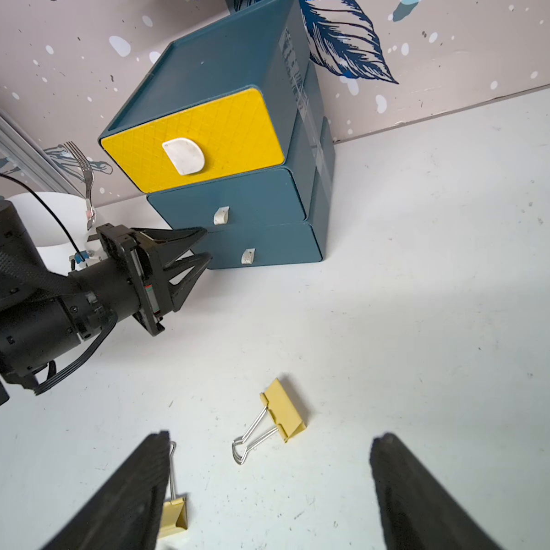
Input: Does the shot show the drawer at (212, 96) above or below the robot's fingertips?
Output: above
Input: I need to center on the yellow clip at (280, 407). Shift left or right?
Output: right
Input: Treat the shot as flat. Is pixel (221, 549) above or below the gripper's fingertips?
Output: below
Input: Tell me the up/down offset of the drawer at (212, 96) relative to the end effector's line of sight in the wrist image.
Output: 0.095 meters up
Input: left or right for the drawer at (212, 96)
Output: left
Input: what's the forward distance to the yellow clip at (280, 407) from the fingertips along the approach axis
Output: approximately 0.160 meters
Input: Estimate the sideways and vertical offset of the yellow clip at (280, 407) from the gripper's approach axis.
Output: 0.010 meters right; 0.166 meters down
